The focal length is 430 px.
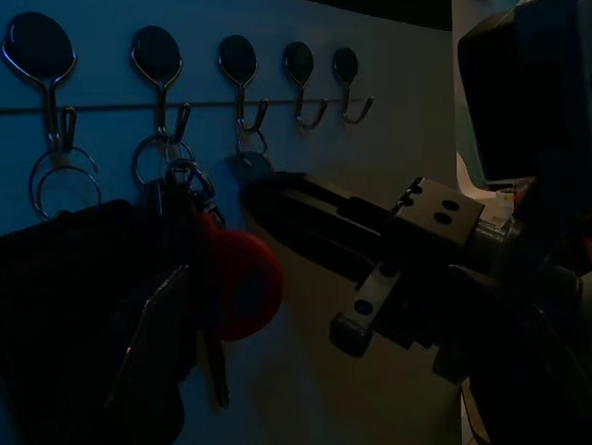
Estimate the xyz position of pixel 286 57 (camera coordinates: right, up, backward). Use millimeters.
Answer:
(-5, 83, -216)

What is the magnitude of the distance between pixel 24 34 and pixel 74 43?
0.02m

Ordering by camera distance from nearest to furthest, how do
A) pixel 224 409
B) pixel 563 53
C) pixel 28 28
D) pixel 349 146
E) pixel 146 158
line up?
pixel 563 53 → pixel 28 28 → pixel 146 158 → pixel 224 409 → pixel 349 146

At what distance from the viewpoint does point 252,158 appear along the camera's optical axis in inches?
7.74

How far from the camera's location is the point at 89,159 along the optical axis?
0.469ft

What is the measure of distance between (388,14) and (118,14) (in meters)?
0.21

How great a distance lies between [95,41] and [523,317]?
150 millimetres

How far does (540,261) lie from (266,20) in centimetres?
16.1

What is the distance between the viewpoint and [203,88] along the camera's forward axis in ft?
0.58

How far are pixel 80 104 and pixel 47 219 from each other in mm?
39

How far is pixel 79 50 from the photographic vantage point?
5.48 inches

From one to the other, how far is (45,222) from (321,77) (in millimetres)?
166

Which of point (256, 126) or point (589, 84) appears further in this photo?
point (256, 126)

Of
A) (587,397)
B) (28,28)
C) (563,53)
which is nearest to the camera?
(587,397)

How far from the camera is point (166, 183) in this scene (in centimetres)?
15.7

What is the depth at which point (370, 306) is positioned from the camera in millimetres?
136

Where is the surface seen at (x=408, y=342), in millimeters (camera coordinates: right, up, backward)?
(42, -45, -161)

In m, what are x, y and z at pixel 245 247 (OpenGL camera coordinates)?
(-0.018, -0.009, -0.153)

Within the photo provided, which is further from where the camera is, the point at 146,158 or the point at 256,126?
the point at 256,126

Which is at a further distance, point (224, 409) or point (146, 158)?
point (224, 409)

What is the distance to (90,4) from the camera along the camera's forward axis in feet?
0.47

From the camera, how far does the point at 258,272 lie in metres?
0.15

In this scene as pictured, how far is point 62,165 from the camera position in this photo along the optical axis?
137mm
